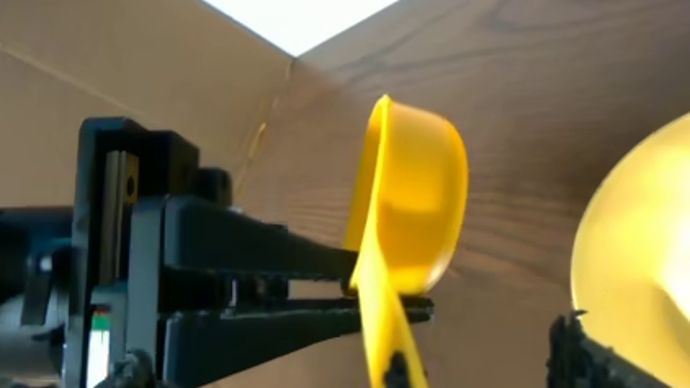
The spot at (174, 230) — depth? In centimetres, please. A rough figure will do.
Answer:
13
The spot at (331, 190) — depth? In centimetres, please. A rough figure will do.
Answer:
62
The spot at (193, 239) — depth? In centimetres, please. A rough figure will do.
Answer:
13
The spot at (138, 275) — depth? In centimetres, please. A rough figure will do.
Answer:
13
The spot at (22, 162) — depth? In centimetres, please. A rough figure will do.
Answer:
77
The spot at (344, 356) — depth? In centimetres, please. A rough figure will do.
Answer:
46
